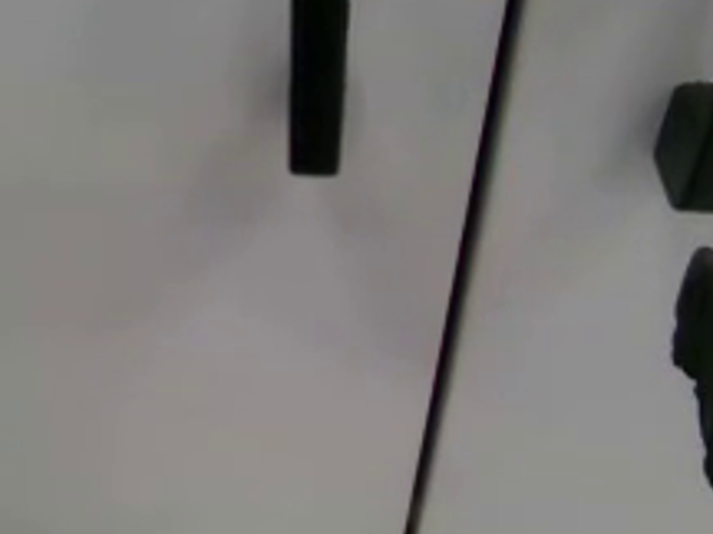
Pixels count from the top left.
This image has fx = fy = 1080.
What is the depth value of the spot at 678,502?
35.2 centimetres
What is the depth value of the spot at 28,265?
28.8 centimetres
What is the depth value of the spot at 661,374?
31.3 centimetres
What is the depth value of the spot at 404,93?
25.2 centimetres
What is the depth value of the spot at 153,238?
28.1 centimetres
What is the depth value of the spot at 292,37?
22.3 centimetres
At what distance from the camera does the spot at 503,110 appear?
25.8 centimetres
